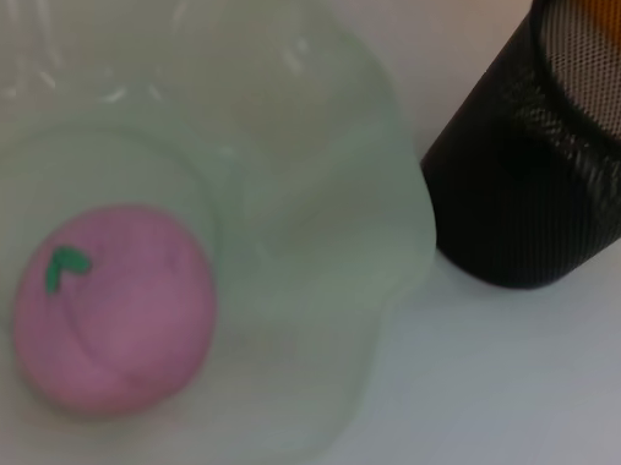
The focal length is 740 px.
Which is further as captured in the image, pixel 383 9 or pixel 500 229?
pixel 383 9

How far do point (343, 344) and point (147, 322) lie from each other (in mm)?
75

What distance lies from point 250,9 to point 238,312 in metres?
0.115

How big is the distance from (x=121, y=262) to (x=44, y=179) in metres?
0.069

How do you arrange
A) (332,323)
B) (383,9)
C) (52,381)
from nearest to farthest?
(52,381)
(332,323)
(383,9)

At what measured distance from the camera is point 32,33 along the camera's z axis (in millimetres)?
289

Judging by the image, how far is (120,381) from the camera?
0.751ft

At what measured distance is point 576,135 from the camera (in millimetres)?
225

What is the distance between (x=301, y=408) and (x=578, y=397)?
11.6cm

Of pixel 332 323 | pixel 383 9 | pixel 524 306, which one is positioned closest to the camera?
pixel 332 323

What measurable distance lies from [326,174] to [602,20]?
0.114 m

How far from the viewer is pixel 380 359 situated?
28.3cm

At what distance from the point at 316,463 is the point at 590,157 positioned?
0.449 feet

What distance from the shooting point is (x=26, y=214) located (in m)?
0.272

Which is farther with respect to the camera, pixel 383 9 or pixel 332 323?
pixel 383 9

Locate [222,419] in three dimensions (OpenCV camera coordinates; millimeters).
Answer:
(-30, 64, 253)

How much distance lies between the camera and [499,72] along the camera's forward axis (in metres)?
0.251

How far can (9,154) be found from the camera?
0.281 meters

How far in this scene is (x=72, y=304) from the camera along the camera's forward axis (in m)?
0.227

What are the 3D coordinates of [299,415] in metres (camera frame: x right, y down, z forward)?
(-0.004, 0.064, 0.258)

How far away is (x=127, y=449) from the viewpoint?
24.4 cm

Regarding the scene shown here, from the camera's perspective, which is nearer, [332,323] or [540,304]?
[332,323]

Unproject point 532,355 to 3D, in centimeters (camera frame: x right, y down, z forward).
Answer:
(8.9, 5.0, 29.9)
